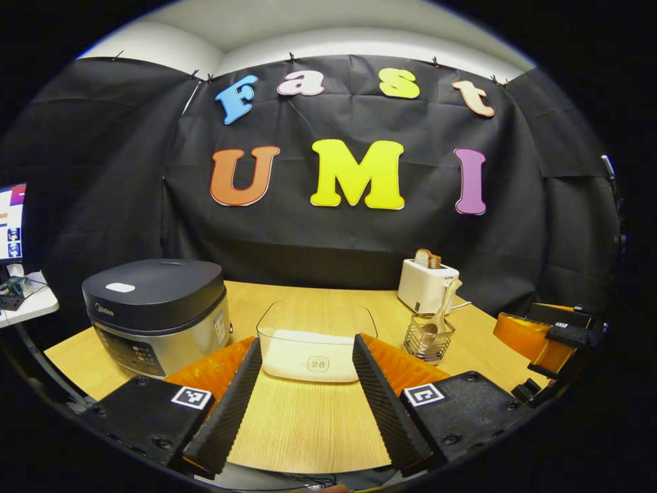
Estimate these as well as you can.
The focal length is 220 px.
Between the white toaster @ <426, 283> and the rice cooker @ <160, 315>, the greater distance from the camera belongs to the white toaster.
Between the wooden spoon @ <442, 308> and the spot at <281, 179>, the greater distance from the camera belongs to the spot at <281, 179>.
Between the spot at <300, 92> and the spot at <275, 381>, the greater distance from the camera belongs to the spot at <300, 92>.
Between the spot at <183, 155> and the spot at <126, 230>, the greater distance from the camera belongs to the spot at <183, 155>.
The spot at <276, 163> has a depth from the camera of 0.775 m.
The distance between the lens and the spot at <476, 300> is 0.670 m.
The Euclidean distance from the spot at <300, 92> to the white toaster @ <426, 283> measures 0.976 m.
